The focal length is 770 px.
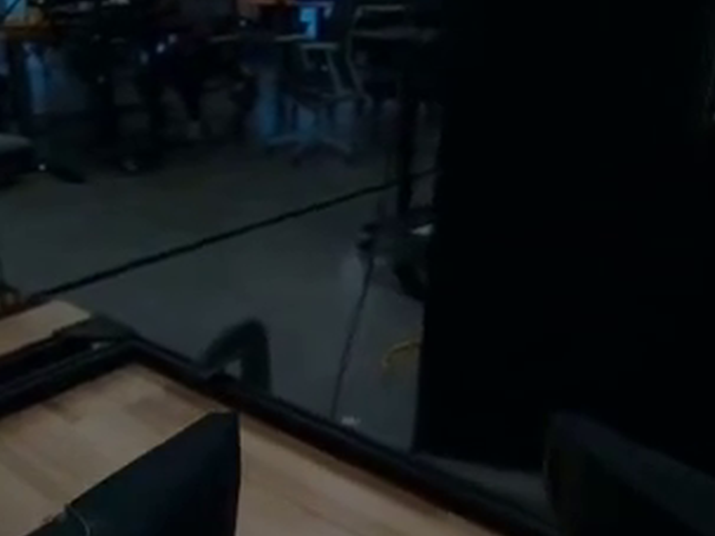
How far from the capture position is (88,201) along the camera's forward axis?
3898mm

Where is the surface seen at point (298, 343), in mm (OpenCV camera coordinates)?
(-200, 253, 2547)

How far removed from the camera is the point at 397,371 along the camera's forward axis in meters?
2.399

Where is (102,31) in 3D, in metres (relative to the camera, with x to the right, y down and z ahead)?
(-1.445, -1.330, 4.329)

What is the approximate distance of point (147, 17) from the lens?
438.7 cm

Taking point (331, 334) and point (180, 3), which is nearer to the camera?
point (331, 334)

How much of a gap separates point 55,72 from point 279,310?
2.716 m

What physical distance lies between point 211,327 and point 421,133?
1.597 metres

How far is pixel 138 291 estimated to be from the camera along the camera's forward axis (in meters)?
2.884

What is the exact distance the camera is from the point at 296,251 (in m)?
3.387

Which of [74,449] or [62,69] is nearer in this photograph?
[74,449]

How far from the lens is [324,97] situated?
193.97 inches

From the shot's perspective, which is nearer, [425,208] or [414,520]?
[414,520]

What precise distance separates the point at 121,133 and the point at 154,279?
2015 millimetres

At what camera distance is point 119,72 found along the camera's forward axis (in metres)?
4.560

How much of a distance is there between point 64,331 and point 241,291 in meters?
2.176

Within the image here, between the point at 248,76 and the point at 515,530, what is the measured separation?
4.762 metres

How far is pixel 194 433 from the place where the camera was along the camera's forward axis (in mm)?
92

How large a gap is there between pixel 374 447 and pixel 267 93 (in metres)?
4.757

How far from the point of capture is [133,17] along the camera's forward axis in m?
4.335

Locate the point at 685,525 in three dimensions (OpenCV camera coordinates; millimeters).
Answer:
(31, 24, 72)

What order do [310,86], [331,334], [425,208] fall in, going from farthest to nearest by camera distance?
[310,86] → [425,208] → [331,334]

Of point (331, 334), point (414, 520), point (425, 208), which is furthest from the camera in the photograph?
point (425, 208)
